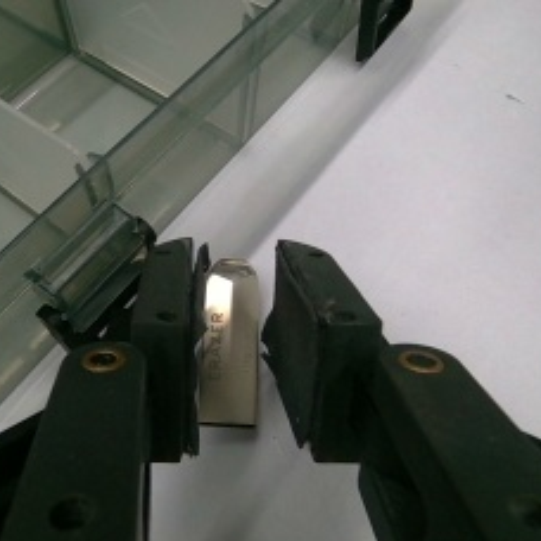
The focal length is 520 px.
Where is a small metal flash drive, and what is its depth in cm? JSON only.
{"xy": [228, 385], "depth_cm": 10.4}
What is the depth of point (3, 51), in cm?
13.7
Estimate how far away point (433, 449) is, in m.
0.06
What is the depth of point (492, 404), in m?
0.06
